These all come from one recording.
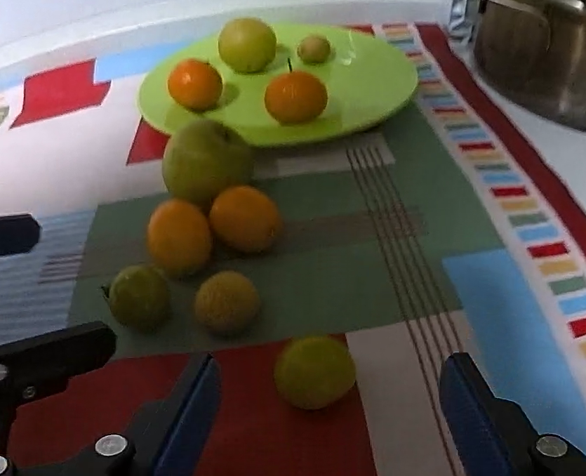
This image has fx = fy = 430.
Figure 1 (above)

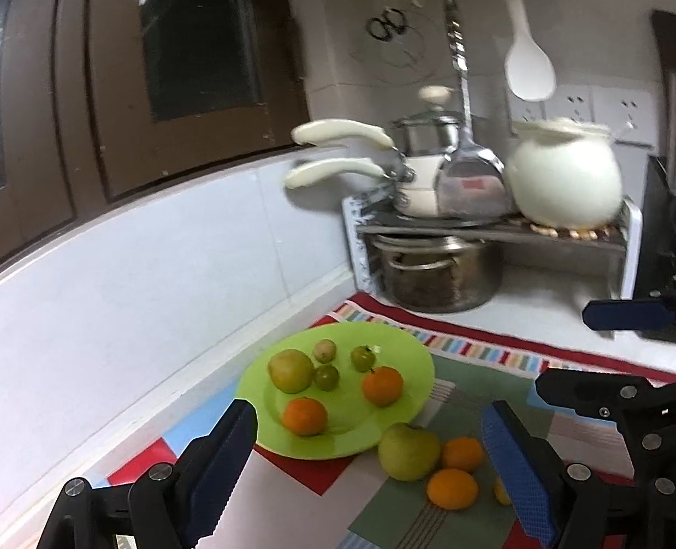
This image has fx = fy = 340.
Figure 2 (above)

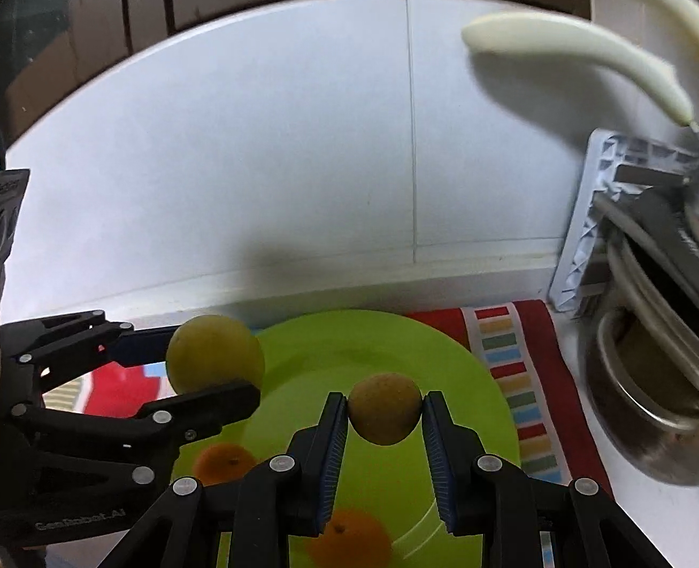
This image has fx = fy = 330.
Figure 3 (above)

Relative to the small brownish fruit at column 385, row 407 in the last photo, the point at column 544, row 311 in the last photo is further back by 13.2 centimetres.
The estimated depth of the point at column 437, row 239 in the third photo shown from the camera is 24.5 centimetres.
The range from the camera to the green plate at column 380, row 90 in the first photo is 30.3 centimetres.
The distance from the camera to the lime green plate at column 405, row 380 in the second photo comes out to 33.3 centimetres.
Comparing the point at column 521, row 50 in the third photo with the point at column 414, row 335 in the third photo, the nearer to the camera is the point at column 521, row 50 in the third photo.
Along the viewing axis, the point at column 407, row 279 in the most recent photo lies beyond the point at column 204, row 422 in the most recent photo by 13.8 centimetres.
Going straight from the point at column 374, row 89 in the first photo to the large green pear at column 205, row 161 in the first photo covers 16.1 centimetres.
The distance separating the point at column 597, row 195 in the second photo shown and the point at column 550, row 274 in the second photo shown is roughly 26.2 centimetres.
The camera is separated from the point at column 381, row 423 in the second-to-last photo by 28.2 centimetres.
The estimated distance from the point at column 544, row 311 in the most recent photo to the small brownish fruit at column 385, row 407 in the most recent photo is 19.8 centimetres.
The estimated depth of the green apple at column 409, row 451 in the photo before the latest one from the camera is 21.7 centimetres.
